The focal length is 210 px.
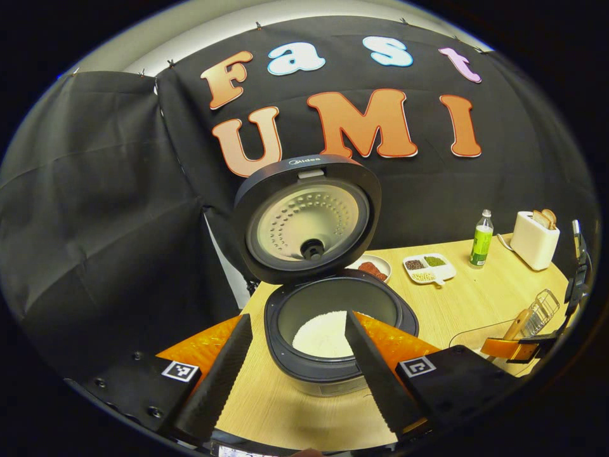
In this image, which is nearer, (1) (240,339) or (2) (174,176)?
(1) (240,339)

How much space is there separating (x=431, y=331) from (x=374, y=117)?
72.0 cm

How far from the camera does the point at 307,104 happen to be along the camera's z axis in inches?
23.45

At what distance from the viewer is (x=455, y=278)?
0.470 metres

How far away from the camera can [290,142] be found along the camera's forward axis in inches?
26.93

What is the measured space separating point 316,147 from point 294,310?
0.599 meters

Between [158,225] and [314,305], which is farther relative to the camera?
[158,225]

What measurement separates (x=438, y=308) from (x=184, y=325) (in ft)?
3.133

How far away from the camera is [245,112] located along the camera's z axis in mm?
664

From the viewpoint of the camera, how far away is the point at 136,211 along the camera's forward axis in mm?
547

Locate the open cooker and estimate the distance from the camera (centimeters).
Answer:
(339, 323), 37.9 centimeters

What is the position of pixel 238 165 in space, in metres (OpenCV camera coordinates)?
(-0.275, -0.304, 0.783)

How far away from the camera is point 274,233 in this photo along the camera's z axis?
30.3cm

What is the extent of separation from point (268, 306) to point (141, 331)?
58.2cm

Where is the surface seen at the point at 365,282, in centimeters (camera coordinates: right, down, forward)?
(11.4, 11.3, 35.2)

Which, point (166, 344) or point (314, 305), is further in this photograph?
point (166, 344)

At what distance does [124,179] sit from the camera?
500 millimetres

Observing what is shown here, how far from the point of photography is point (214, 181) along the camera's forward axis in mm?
866
